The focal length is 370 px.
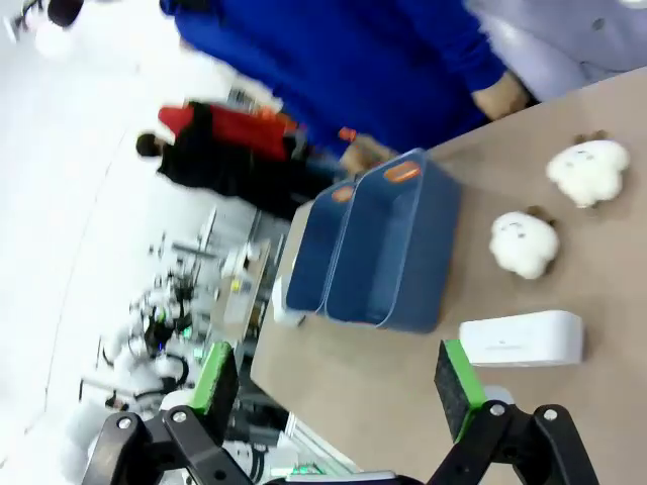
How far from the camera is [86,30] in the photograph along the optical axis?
11.827 ft

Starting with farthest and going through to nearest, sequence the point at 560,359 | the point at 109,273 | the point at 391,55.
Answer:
the point at 109,273, the point at 391,55, the point at 560,359

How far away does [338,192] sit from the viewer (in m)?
0.820

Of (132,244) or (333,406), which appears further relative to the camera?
(132,244)

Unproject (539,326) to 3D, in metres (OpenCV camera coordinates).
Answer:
(0.200, 0.072, 0.296)

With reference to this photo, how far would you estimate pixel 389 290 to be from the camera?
2.087 ft

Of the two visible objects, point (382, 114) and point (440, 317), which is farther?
point (382, 114)

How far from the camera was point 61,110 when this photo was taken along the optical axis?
3.878 metres

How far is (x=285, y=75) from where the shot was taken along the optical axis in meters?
0.639

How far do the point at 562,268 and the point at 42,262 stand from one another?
5.099 meters

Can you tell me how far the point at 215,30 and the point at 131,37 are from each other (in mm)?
4812

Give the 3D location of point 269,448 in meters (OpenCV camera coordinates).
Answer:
(-0.177, 0.641, 1.056)

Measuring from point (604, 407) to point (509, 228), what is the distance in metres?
0.233

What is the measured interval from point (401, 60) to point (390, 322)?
433 millimetres

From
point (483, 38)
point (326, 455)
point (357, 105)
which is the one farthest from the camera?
point (326, 455)

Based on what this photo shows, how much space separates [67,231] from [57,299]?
87.7 cm

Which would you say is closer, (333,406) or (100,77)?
(333,406)

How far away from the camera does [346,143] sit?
0.857 meters

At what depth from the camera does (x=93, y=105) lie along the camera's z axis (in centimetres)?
412.3

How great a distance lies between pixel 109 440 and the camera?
0.264ft

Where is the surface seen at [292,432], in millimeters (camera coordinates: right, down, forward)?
(-104, 607, 1107)

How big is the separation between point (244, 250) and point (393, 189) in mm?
1872

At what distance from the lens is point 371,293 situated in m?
0.676
